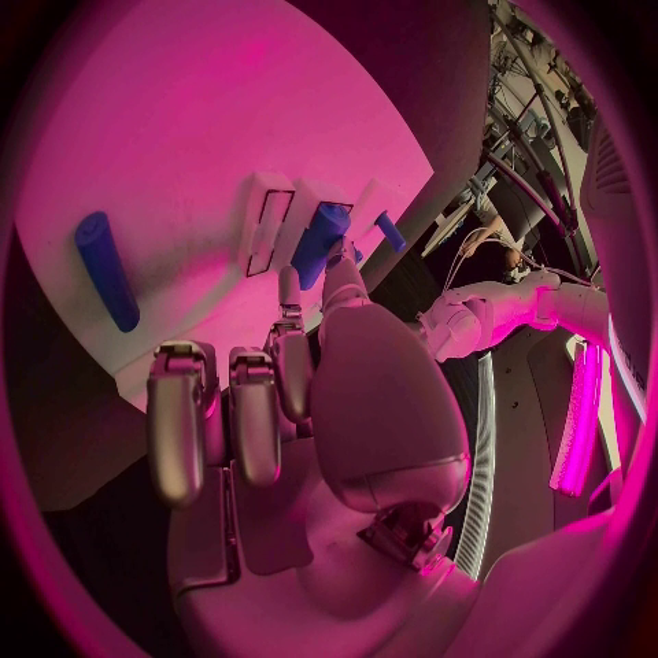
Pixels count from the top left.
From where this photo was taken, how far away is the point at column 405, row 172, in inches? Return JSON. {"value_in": 6.8}
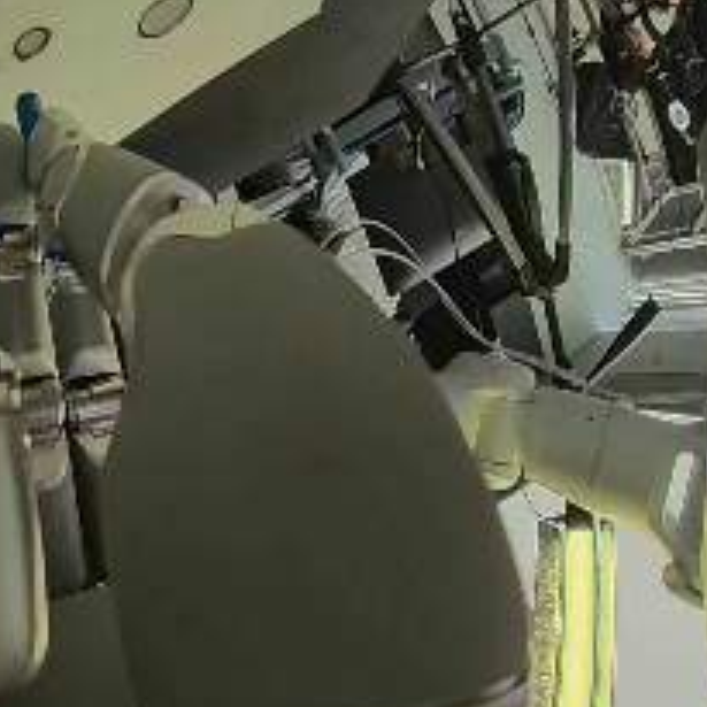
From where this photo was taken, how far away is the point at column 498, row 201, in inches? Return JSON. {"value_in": 31.4}
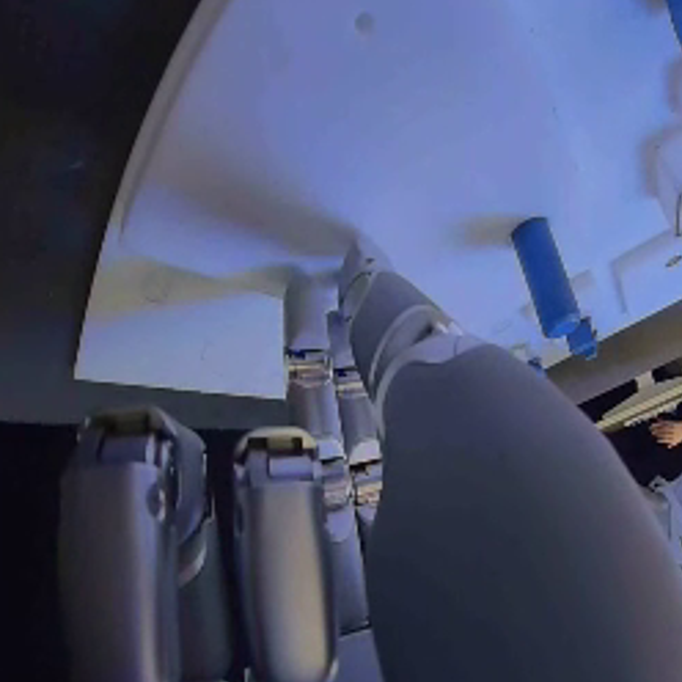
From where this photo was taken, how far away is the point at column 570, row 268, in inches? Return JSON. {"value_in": 7.4}
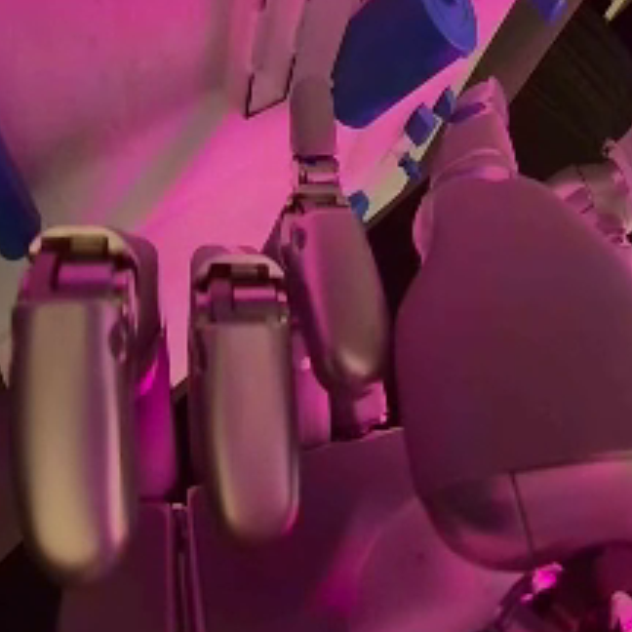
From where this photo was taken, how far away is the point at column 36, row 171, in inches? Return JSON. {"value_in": 3.8}
